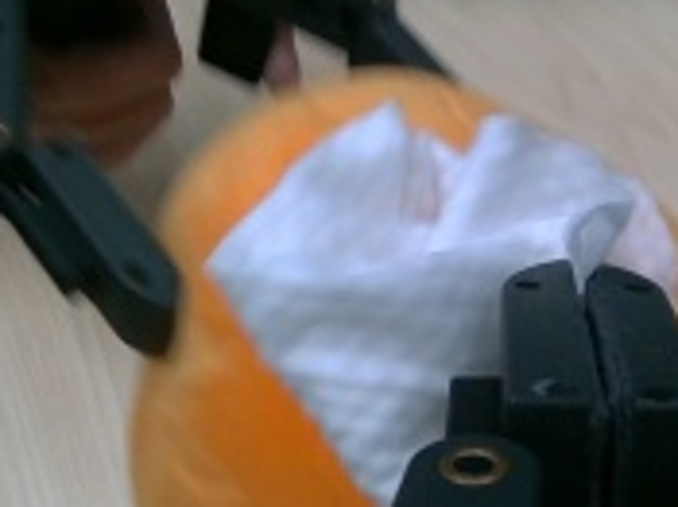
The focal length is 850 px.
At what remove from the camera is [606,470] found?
2.91 inches

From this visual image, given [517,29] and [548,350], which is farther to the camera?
[517,29]

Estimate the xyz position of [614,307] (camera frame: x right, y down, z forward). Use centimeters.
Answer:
(3.0, 0.6, 8.9)

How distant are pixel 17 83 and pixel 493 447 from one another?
0.409 ft

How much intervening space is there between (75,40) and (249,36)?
4.1 cm

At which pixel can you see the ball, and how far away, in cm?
[234, 443], 12.0 cm

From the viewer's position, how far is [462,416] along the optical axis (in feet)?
0.27

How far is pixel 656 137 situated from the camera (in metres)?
0.29

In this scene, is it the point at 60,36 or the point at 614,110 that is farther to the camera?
the point at 614,110

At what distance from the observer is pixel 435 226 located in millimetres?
120

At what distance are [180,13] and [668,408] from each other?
33.9 cm

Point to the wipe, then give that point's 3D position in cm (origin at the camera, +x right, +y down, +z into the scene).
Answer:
(447, 284), at (1.4, 0.4, 10.6)

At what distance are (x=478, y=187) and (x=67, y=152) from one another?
7.8 cm

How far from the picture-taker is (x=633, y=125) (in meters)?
0.30

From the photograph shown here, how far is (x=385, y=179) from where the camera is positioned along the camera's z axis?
12.0 cm

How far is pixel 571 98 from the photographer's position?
0.31 metres

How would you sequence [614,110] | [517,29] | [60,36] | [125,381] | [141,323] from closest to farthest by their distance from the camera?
1. [141,323]
2. [60,36]
3. [125,381]
4. [614,110]
5. [517,29]

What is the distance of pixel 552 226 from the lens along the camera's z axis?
112 mm

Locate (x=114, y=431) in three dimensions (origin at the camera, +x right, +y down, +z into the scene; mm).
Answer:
(-59, 49, 243)
